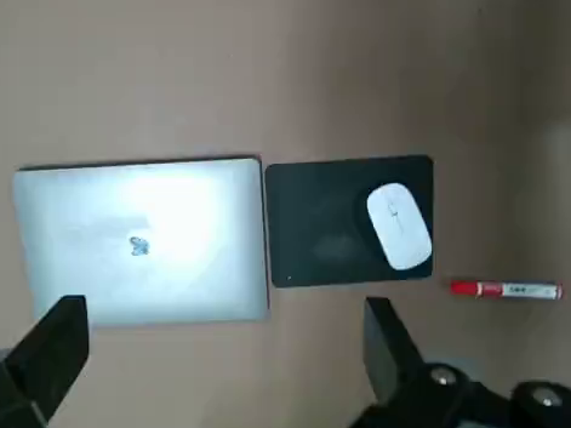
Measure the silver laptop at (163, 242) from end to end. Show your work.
Real size: about 30.2 cm
Edge pixels: (25, 250), (263, 238)
Apparent size = sqrt((263 - 25)^2 + (250 - 238)^2) = 238 px
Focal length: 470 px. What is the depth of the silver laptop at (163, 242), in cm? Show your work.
Distance from the camera = focal length * real size / apparent size = 470 * 30.2 / 238 = 59.6 cm
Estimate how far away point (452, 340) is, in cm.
62.3
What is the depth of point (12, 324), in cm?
61.8
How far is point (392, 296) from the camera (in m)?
0.61
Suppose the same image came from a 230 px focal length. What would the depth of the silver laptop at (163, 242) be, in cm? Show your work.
Distance from the camera = focal length * real size / apparent size = 230 * 30.2 / 238 = 29.2 cm
